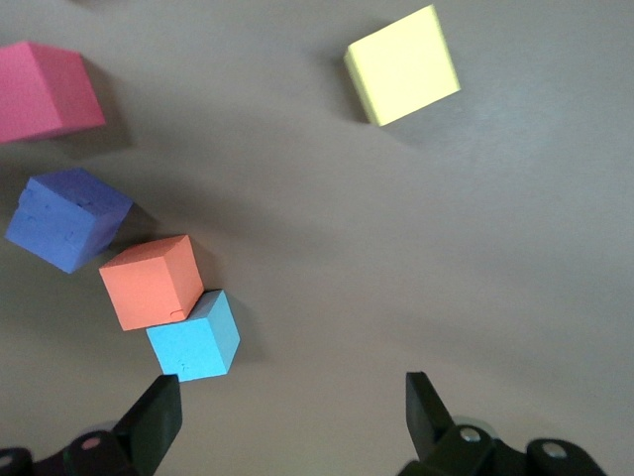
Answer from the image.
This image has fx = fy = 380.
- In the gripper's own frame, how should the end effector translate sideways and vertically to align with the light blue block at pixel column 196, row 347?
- Left by 98 millimeters / down by 58 millimeters
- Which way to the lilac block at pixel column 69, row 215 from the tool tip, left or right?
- Left
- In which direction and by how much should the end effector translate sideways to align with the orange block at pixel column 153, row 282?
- Left by 129 millimeters
